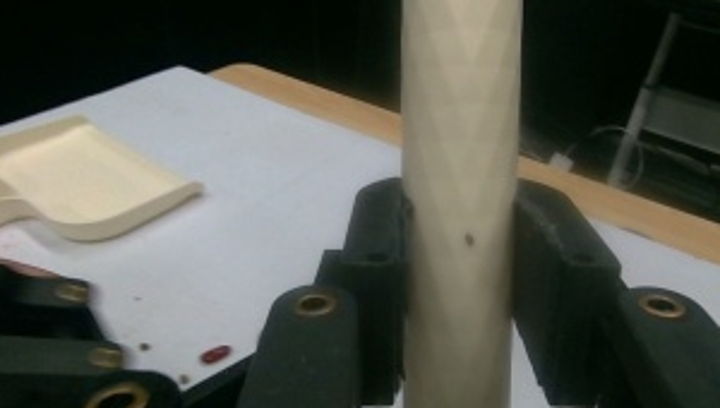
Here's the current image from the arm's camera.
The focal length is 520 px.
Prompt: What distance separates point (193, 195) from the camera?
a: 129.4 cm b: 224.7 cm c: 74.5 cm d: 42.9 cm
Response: d

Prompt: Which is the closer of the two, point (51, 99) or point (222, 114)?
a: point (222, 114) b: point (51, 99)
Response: a

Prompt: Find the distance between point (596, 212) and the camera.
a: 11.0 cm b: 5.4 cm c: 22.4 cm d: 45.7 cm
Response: d

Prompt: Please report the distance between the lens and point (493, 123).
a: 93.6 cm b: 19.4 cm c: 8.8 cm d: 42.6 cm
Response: c

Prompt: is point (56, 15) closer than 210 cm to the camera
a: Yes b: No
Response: a

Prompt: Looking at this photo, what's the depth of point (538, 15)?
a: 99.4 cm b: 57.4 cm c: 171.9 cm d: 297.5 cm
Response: c

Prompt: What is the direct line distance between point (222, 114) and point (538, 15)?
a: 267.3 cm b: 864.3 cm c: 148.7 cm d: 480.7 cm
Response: c

